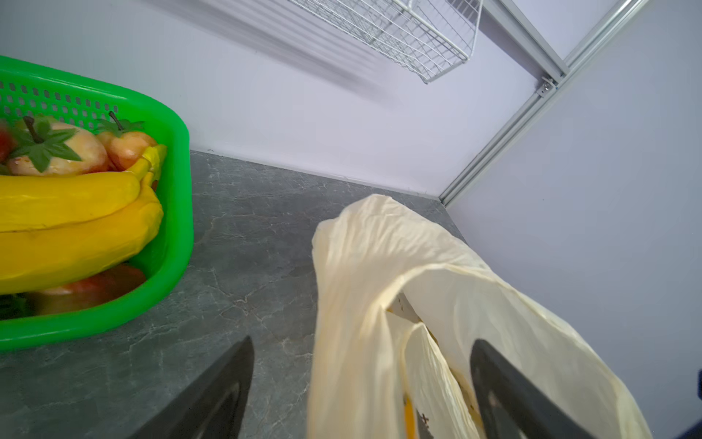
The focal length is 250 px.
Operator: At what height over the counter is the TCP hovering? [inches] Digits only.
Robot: 8.5
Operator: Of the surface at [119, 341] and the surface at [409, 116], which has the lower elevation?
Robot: surface at [119, 341]
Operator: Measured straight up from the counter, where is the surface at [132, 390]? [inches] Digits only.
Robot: 0.0
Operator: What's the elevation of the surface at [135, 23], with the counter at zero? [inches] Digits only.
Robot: 5.4
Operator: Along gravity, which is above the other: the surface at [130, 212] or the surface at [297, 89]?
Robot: surface at [297, 89]
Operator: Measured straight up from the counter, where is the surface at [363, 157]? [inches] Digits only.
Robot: 1.9
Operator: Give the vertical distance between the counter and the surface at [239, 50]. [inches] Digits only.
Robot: 6.1
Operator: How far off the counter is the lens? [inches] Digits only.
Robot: 12.1
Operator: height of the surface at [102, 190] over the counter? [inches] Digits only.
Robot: 4.2
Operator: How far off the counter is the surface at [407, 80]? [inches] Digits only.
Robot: 8.8
